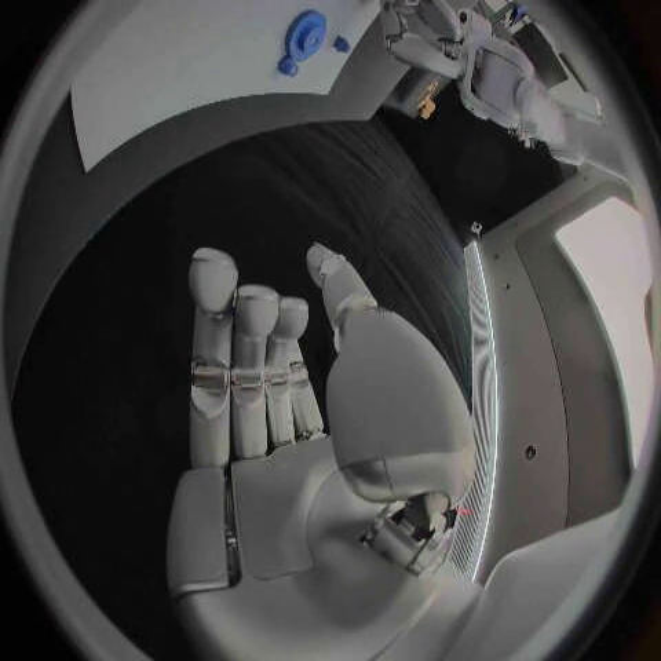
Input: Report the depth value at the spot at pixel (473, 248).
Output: The camera is 225 centimetres from the spot at pixel (473, 248).
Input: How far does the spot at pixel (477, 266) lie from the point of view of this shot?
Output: 202 centimetres from the camera.
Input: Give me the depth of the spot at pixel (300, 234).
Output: Somewhere near 67 centimetres.
